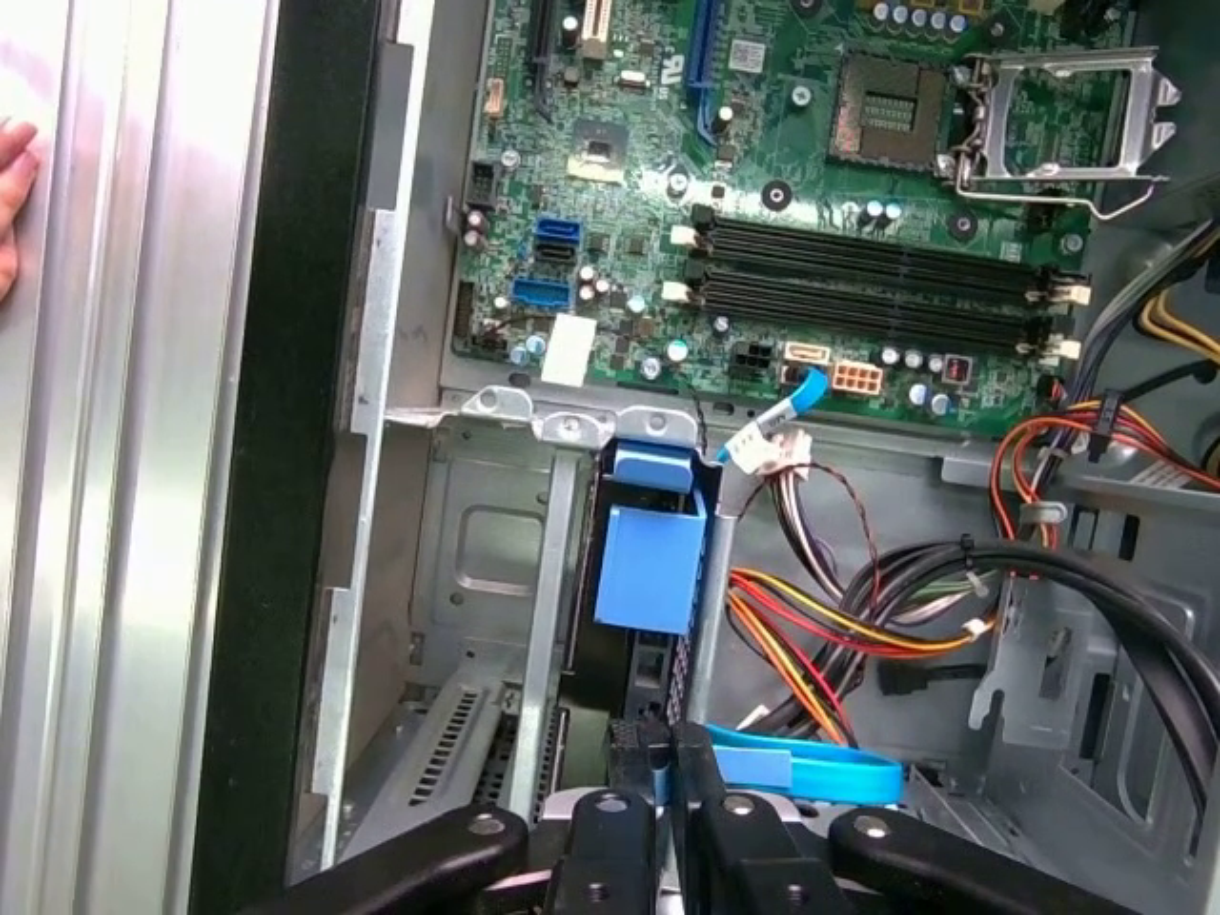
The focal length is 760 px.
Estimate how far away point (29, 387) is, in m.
0.317
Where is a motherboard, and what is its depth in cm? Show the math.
Pixel: (713, 180)
Edges: (471, 150), (1090, 225)
Span in pixels = sqrt((1090 - 471)^2 + (225 - 150)^2) = 624 px
Physical span: about 24.4 cm
Depth = focal length * physical span / span in pixels = 760 * 24.4 / 624 = 29.7 cm
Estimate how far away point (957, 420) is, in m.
0.301
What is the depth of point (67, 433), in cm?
31.9
